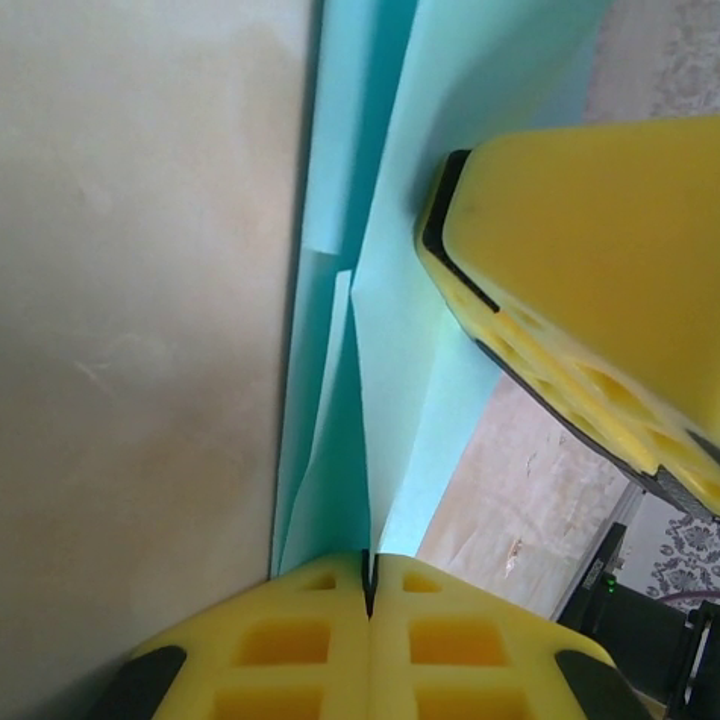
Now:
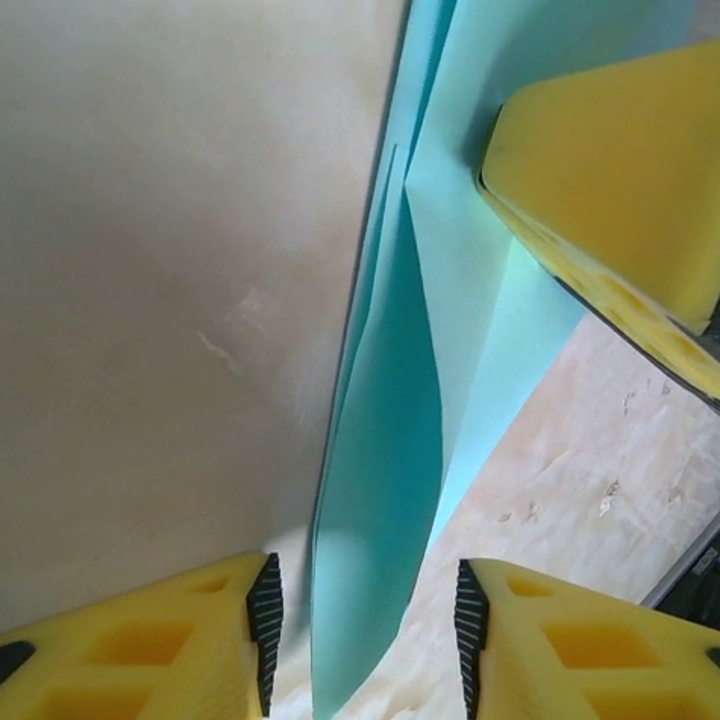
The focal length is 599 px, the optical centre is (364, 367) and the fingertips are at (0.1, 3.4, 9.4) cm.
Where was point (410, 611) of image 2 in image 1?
out of view
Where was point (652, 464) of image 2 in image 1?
[550, 510]
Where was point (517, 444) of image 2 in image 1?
[431, 543]
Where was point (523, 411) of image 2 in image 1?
[438, 509]
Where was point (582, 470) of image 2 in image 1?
[488, 544]
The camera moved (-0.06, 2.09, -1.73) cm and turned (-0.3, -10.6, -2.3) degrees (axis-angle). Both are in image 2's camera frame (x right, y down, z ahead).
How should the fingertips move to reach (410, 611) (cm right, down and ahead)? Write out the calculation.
Match in image 1: out of view, so can't triangulate
Depth by eye ≈ 13.3 cm
Right of the camera = (x - centre x) * depth / focal length = (410 - 364) * 13.3 / 599 = 1.0 cm
Down from the camera = (y - centre y) * depth / focal length = (611 - 367) * 13.3 / 599 = 5.4 cm
Offset = (right, down, depth) - fingertips = (1.0, 5.4, 13.3) - (0.1, 3.4, 9.4) = (0.9, 2.0, 3.9) cm
Would closing now pinch that exact spot? no
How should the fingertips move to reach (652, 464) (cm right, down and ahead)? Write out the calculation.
Match in image 1: (550, 510)
Lens distortion: small
Without the rotation = (550, 510) rotated by (0.3, 10.6, 2.3) degrees = (674, 528)
Shift in y = 528 - 464 = 64 px
Pixels from centre = 528 - 367 = 161 px
Depth = (focal length * move down - pixels from centre * move ahead) / shift = (599 * 2.09 - 161 * (-1.73)) / 64 = (1251.91 - (-278.53)) / 64 = 1530.44 / 64 = 23.9 cm
Right of the camera = (x - centre x) * depth / focal length = (652 - 364) * 23.9 / 599 = 11.5 cm
Down from the camera = (y - centre y) * depth / focal length = (464 - 367) * 23.9 / 599 = 3.9 cm
Offset = (right, down, depth) - fingertips = (11.5, 3.9, 23.9) - (0.1, 3.4, 9.4) = (11.4, 0.5, 14.5) cm
Would closing now pinch that exact spot? no
